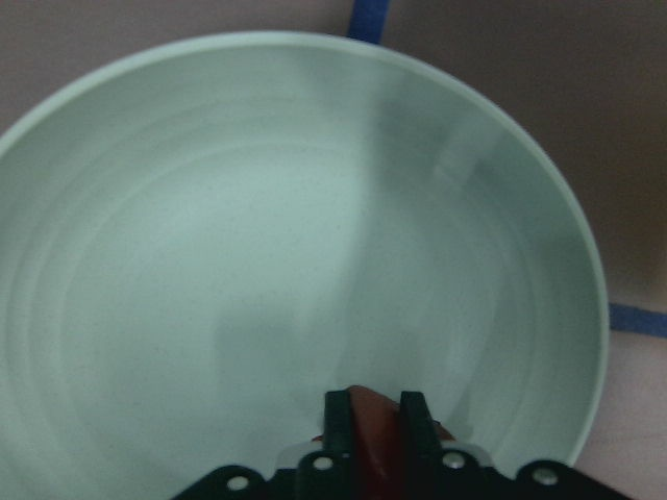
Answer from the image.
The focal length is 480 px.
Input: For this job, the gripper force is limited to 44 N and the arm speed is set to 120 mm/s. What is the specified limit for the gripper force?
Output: 44 N
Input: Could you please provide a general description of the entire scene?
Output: A large, pale, round dish with faint concentric rings fills most of the view and rests on a brownish surface marked with strips of blue. At the bottom edge, the dark fingers of a gripper are visible with a reddish-brown object between them. The lighting is dim, and soft shadows fall across the dish.
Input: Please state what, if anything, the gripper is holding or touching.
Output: The gripper appears to have a reddish-brown object between its dark fingers.
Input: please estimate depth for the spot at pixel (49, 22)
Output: 14.2 cm
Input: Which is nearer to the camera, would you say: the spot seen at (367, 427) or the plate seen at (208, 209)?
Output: the spot seen at (367, 427)
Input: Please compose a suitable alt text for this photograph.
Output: A dark robotic gripper with a reddish-brown item between its fingers is positioned over a pale round dish.
